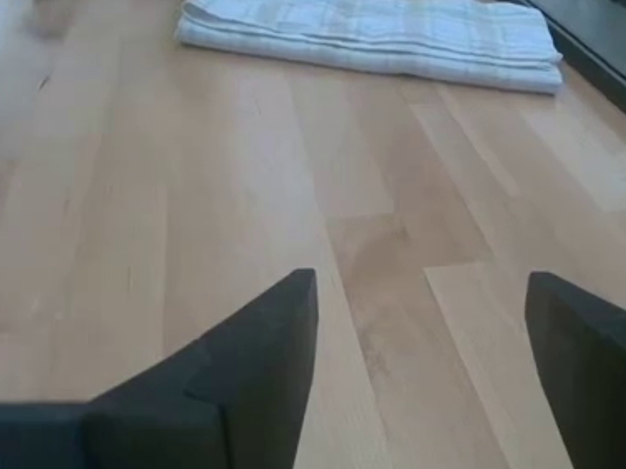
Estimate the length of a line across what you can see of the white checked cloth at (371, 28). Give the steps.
Real size ~ 35.2 cm
Opposite edges: (183, 5), (557, 52)
Apparent size = sqrt((557 - 183)**2 + (52 - 5)**2) = 377 px
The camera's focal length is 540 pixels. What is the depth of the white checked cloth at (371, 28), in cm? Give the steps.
Depth = focal length * real size / apparent size = 540 * 35.2 / 377 = 50.4 cm
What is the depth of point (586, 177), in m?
0.390
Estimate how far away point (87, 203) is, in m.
0.320
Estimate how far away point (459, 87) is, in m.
0.479
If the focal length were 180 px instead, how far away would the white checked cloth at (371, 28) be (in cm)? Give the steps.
Depth = focal length * real size / apparent size = 180 * 35.2 / 377 = 16.8 cm
